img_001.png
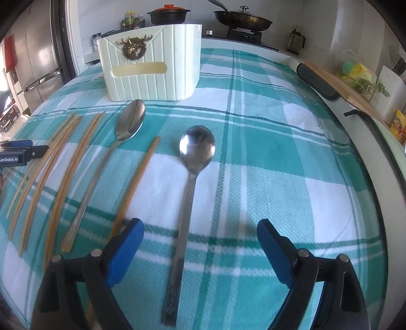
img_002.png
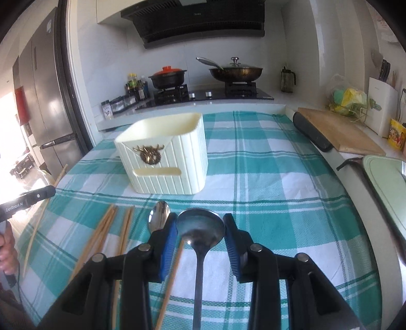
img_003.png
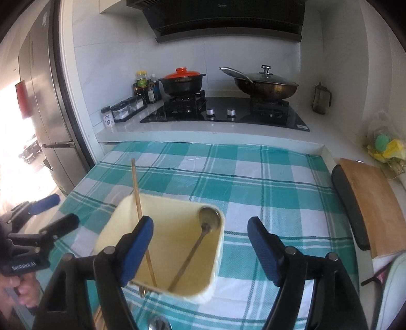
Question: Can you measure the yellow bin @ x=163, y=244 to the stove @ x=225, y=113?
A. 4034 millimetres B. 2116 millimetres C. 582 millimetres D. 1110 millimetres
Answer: C. 582 millimetres

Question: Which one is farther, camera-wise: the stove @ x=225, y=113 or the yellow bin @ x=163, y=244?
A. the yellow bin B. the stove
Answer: B. the stove

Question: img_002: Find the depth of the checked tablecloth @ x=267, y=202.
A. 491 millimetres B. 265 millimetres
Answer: B. 265 millimetres

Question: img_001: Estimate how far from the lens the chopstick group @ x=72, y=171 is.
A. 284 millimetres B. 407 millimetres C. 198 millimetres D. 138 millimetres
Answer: D. 138 millimetres

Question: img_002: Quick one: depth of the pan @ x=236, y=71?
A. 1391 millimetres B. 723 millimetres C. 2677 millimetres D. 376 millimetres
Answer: B. 723 millimetres

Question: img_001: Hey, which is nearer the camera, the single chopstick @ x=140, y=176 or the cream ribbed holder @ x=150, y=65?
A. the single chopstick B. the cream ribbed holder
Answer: A. the single chopstick

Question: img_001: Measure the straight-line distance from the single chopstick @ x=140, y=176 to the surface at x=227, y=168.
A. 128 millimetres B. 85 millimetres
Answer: B. 85 millimetres

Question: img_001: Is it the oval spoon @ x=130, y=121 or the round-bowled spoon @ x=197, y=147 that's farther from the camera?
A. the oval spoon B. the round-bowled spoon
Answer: A. the oval spoon

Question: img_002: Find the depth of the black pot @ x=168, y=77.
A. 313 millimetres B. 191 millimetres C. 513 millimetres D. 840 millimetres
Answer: D. 840 millimetres

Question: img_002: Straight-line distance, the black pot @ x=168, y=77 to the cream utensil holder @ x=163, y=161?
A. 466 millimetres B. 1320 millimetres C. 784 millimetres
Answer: C. 784 millimetres

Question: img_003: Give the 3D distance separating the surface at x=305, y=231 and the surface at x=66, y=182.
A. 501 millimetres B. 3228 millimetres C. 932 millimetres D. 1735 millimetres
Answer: D. 1735 millimetres

